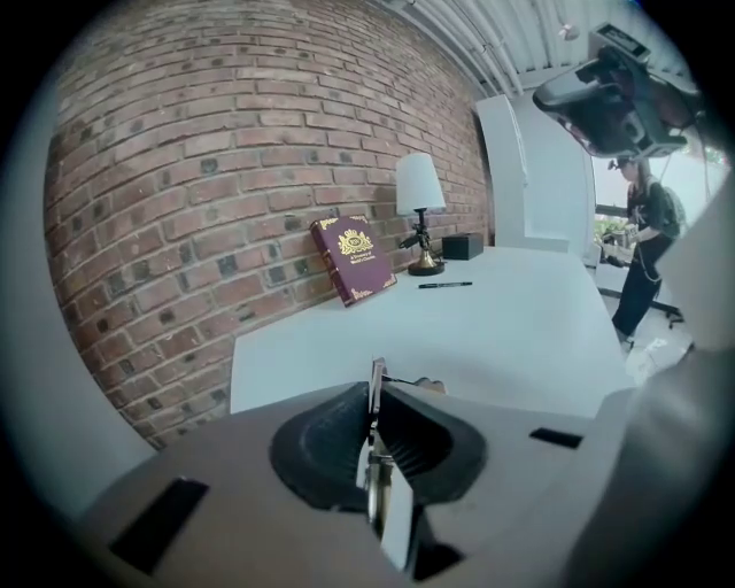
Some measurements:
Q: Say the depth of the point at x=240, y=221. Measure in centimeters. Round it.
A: 32
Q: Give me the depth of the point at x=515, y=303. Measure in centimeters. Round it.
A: 29
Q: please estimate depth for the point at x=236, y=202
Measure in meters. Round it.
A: 0.30
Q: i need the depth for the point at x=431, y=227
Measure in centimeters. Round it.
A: 74
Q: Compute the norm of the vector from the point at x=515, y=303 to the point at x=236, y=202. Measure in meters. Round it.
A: 0.63
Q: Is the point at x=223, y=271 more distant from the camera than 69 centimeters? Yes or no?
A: no
